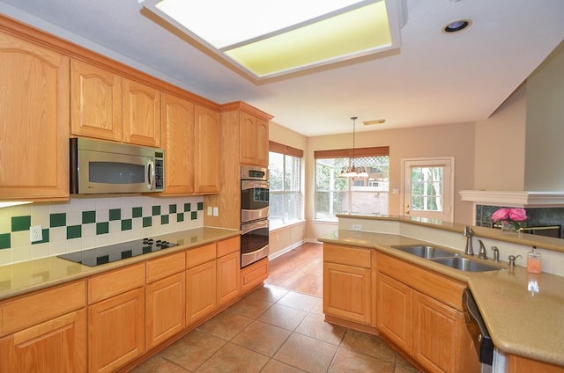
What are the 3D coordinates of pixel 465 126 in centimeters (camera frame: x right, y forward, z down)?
(350, 484, -115)

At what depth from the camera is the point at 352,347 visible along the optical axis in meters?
2.32

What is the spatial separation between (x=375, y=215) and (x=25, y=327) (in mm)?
3073

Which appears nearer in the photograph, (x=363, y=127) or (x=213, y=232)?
(x=213, y=232)

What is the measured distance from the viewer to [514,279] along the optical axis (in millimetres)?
1596

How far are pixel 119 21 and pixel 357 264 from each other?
2886 millimetres

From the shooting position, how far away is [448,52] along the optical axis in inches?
90.2

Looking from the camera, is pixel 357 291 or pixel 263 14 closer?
pixel 263 14

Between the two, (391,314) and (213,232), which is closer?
(391,314)

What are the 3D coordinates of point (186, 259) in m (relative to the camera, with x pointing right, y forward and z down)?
(-0.92, 2.44, 0.71)

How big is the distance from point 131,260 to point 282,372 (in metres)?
1.48

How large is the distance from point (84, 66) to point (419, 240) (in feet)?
10.9

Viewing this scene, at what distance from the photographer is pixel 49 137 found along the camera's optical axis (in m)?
1.75

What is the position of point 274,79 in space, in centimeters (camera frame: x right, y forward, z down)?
(-8, 284, -120)

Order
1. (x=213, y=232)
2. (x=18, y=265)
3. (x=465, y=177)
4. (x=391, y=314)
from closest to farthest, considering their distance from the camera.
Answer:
(x=18, y=265) < (x=391, y=314) < (x=213, y=232) < (x=465, y=177)

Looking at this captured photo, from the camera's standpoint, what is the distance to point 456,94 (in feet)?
11.0

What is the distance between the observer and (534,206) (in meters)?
3.79

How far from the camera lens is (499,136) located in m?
4.32

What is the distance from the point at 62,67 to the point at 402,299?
3161mm

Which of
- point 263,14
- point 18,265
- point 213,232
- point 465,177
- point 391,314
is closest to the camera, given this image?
point 263,14

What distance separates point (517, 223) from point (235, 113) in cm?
298

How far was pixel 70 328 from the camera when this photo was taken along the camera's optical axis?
5.35 feet

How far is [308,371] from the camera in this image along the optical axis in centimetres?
203
